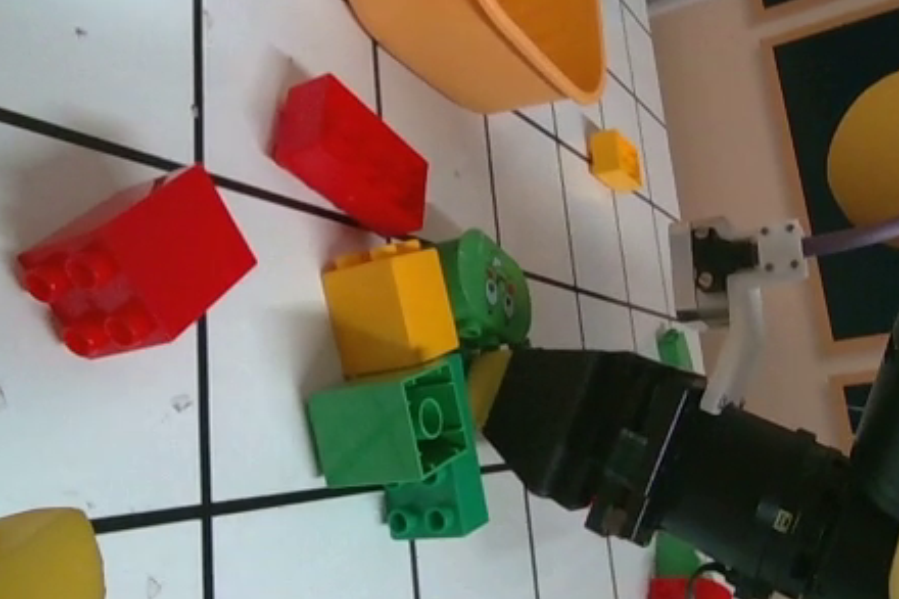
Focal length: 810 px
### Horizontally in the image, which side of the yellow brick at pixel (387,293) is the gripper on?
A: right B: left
A: right

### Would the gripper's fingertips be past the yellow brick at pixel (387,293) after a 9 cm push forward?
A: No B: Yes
A: No

